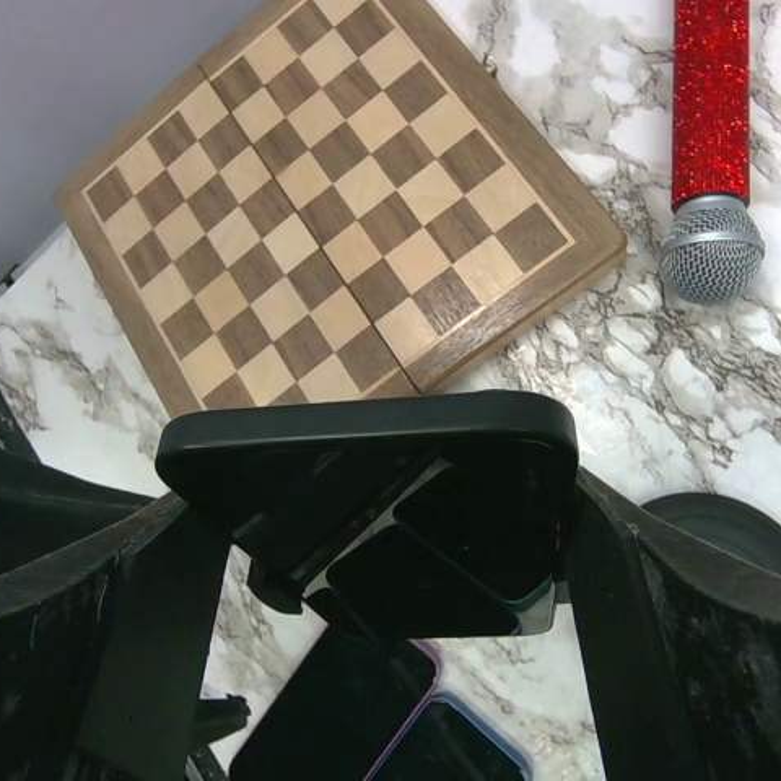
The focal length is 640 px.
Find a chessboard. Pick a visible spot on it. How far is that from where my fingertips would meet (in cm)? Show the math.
Where the fingertips would meet: pixel (396, 478), depth: about 14.9 cm
Chessboard: pixel (332, 218), depth: about 39.7 cm
Forward = object depth - fingertip depth = 39.7 - 14.9 = 24.8 cm
Right of the fingertips: about -5.0 cm
Down from the fingertips: about -12.9 cm
Total distance = sqrt(forward^2 + right^2 + down^2) = sqrt(24.8^2 + (-5.0)^2 + (-12.9)^2) = 28.4 cm
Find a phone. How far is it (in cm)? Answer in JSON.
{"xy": [355, 690], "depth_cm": 37.2}
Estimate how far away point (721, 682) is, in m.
0.065
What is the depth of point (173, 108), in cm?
44.1
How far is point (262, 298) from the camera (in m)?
0.403
